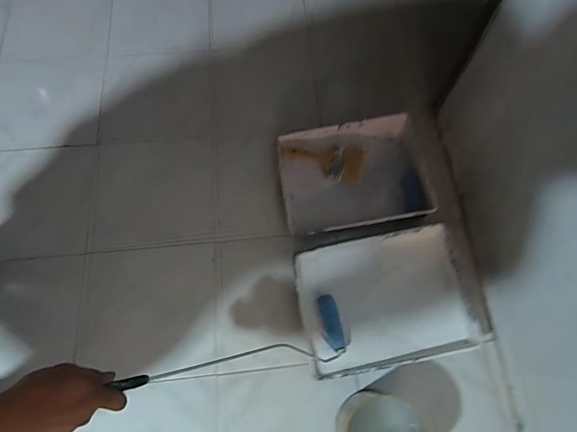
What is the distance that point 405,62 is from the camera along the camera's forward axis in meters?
1.10

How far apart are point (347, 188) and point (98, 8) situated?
1.00 meters

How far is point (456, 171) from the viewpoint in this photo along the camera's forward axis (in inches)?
40.59

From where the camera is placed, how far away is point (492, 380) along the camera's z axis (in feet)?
2.74

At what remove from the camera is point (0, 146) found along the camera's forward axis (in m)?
1.09

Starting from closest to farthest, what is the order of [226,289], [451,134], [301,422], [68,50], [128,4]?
[301,422], [226,289], [451,134], [68,50], [128,4]

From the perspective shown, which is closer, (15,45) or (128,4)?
(15,45)

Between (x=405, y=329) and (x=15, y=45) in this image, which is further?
(x=15, y=45)

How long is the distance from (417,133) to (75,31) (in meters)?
1.10

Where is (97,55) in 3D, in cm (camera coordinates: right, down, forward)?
(-57.7, -48.9, 120.7)

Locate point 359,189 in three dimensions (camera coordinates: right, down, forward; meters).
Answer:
(0.190, -0.069, 0.994)

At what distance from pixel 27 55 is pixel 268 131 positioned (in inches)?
30.40

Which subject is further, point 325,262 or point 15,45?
point 15,45

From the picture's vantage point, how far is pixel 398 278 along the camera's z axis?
881mm

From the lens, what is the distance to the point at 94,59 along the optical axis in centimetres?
120.2

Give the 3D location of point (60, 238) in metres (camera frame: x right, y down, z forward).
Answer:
(-0.563, 0.057, 0.992)

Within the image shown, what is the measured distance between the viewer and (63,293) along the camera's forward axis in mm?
926

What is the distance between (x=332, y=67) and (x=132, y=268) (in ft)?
2.55

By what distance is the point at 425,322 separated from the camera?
84.5 cm

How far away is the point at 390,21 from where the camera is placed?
4.677 ft

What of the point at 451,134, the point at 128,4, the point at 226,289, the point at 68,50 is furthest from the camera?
the point at 128,4

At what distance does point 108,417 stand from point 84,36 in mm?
1093

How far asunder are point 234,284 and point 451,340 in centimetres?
51.2
